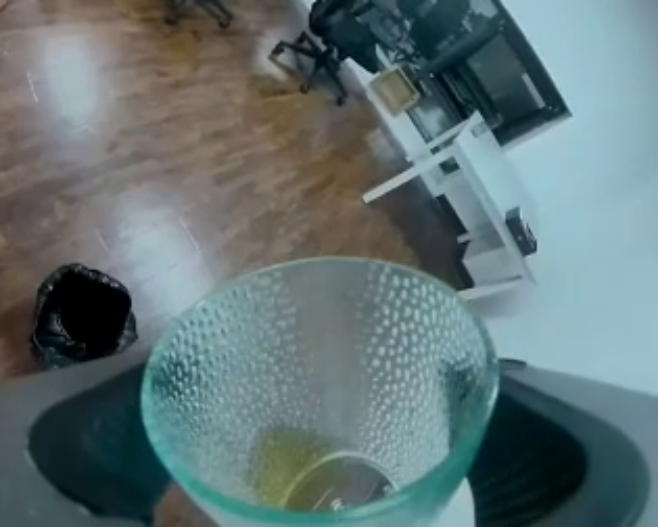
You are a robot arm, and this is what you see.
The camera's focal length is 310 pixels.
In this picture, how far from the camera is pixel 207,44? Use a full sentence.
Pixel 207,44 is at a depth of 1.45 m.
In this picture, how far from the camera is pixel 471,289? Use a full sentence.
Pixel 471,289 is at a depth of 1.96 m.
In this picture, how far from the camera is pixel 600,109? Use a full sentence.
Pixel 600,109 is at a depth of 1.64 m.
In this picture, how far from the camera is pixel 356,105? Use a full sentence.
Pixel 356,105 is at a depth of 2.28 m.
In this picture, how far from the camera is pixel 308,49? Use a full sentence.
Pixel 308,49 is at a depth of 1.85 m.
